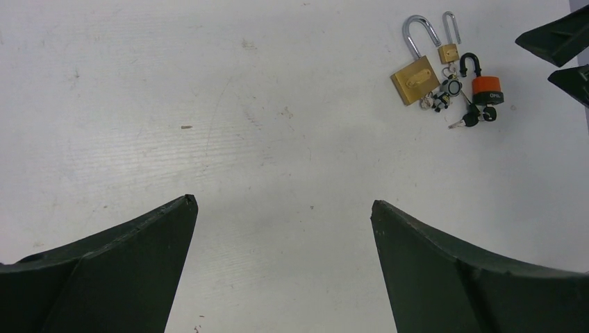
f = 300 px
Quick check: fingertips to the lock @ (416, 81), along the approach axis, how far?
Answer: approximately 295 millimetres
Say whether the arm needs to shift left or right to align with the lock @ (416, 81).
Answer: right
